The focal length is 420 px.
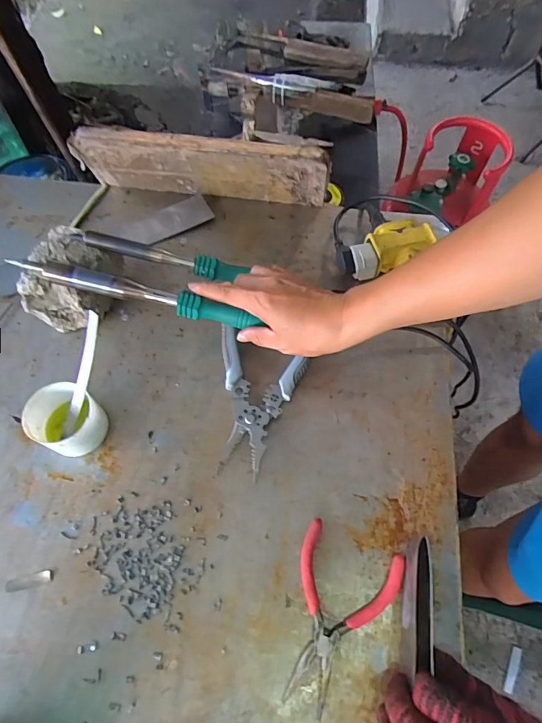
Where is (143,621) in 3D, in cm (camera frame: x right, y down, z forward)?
(-11.8, 24.0, 37.5)

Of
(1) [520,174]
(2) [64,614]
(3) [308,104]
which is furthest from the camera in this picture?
(1) [520,174]

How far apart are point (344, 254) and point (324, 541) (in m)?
0.338

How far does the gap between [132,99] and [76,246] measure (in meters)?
1.592

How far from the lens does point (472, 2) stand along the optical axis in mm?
1992

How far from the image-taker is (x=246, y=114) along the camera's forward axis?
86.3 cm

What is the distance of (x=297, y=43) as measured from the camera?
1072 millimetres

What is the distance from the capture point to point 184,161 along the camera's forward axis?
55.6 cm

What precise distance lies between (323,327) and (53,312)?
31.9 cm

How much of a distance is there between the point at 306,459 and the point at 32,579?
28.8 centimetres

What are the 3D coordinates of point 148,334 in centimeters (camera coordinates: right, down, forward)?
(-15.0, -3.2, 51.9)

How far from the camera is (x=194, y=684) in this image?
1.154 feet

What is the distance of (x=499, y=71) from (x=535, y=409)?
2241 millimetres

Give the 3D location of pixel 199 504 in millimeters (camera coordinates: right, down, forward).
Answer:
(-73, 148, 424)

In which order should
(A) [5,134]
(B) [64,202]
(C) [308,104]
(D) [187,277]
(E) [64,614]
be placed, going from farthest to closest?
(A) [5,134]
(C) [308,104]
(B) [64,202]
(D) [187,277]
(E) [64,614]

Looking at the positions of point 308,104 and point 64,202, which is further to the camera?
point 308,104

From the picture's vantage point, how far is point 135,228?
617mm

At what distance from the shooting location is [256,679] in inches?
13.85

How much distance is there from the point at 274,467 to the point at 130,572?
0.171m

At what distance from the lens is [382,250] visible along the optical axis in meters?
0.520

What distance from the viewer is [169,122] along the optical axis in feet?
5.718

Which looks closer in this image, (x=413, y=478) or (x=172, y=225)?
(x=413, y=478)
